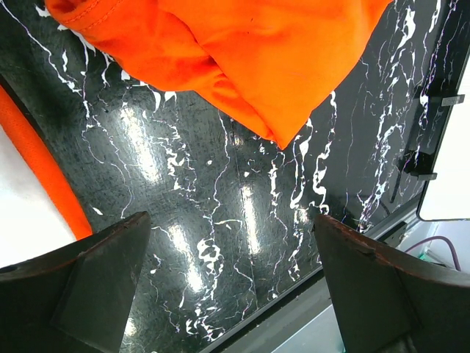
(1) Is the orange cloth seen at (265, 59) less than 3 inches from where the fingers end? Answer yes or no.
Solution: No.
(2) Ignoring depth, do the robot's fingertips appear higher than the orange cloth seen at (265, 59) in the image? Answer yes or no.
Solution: No.
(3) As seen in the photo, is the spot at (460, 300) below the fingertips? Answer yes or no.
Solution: Yes.
